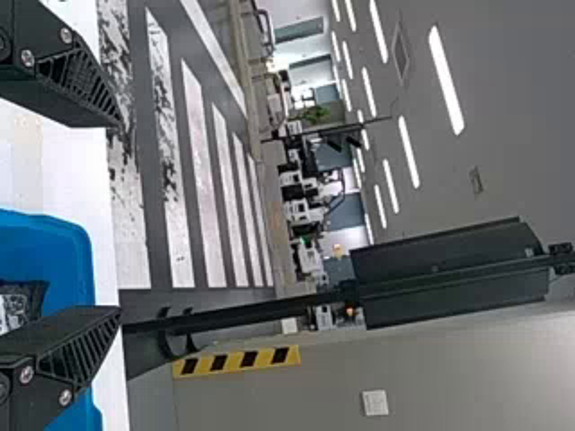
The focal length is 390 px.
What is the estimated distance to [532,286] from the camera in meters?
1.58

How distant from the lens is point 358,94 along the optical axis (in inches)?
289.76

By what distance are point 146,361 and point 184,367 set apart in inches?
12.87

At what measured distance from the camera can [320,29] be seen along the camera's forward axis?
732.6 cm

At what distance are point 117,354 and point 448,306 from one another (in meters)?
1.39

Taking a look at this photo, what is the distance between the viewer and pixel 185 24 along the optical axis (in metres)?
4.13

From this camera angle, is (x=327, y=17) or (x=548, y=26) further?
(x=327, y=17)

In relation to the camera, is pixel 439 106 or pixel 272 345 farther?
pixel 439 106

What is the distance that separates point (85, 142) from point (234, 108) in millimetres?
5585

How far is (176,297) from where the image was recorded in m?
2.62

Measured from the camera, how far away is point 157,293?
234.6 cm

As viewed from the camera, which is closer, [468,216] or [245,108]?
[468,216]

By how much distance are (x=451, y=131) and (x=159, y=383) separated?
417.6cm

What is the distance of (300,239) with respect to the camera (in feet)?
26.51

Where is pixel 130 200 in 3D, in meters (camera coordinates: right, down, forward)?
(-0.923, -0.090, 2.221)

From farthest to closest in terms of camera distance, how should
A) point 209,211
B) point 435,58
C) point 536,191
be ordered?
1. point 435,58
2. point 209,211
3. point 536,191

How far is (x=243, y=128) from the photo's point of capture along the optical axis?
634.5 centimetres

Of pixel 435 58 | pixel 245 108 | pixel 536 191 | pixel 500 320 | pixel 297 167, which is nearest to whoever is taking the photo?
pixel 500 320

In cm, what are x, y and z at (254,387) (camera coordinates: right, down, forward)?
(-19.7, 99.7, 225.4)

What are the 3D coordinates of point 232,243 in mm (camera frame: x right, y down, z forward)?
(-616, 309, 4309)

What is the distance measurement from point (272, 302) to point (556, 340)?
1.55m

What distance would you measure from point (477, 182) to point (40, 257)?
447.1 cm

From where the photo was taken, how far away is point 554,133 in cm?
280.3
